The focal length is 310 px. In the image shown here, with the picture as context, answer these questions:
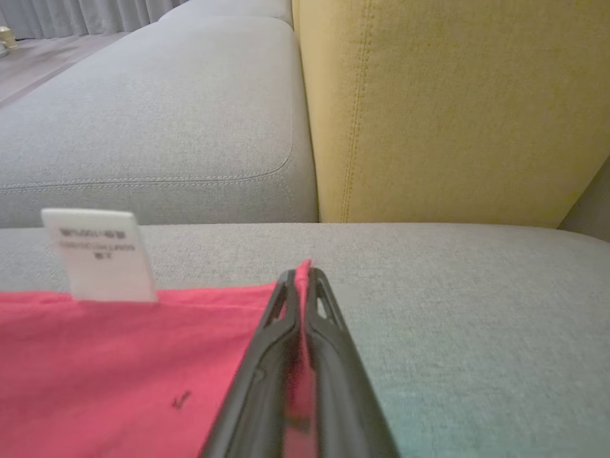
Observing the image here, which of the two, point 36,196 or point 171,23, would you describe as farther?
point 171,23

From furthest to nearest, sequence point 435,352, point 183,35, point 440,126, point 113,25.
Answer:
point 113,25
point 183,35
point 440,126
point 435,352

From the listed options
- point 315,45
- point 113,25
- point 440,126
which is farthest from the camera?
point 113,25

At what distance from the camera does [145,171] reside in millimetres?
386

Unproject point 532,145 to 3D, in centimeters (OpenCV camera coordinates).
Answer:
(21.7, -7.9, 30.4)

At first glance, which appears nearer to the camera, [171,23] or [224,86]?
[224,86]

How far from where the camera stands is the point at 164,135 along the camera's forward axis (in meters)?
0.42

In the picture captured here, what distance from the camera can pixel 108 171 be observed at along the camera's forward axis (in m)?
0.39

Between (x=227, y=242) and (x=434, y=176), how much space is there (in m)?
0.22

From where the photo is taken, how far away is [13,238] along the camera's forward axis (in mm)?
250

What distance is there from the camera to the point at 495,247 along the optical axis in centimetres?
25.2

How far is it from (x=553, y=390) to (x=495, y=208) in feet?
0.80

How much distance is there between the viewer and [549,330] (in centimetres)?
18.0

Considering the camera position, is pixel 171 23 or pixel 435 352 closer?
pixel 435 352

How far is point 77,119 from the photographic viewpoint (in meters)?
0.45

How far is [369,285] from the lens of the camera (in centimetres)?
20.6

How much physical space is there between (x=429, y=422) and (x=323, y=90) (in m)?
0.34

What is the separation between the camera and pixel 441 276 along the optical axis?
8.50 inches

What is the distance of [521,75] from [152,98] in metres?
0.48

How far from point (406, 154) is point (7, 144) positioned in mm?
513

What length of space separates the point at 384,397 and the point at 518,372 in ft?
0.25

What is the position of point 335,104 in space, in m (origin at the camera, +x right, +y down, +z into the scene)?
(0.031, -0.126, 0.330)

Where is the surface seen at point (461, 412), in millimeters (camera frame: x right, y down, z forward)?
(74, 86, 141)
